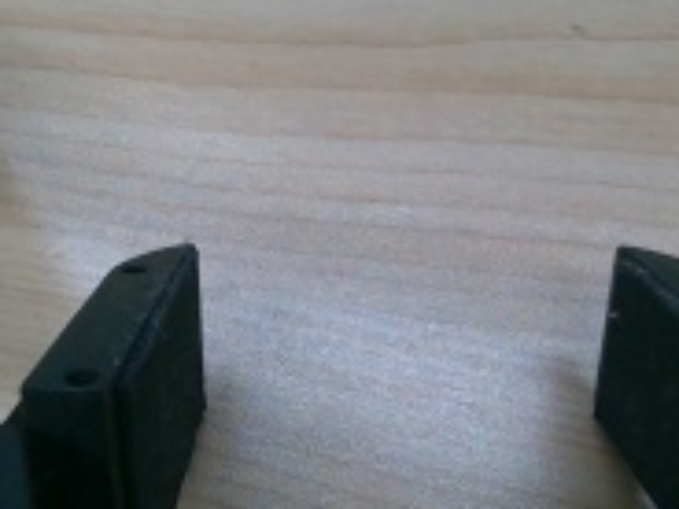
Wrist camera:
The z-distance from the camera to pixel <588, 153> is 131 mm.
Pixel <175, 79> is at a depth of 138 mm.
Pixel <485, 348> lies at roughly 113 mm from the camera.
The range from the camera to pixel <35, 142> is 131 mm.
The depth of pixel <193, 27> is 144 mm.
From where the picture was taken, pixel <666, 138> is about 132 mm away.
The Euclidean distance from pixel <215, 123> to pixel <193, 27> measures 23 mm.
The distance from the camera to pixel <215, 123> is 133 mm.
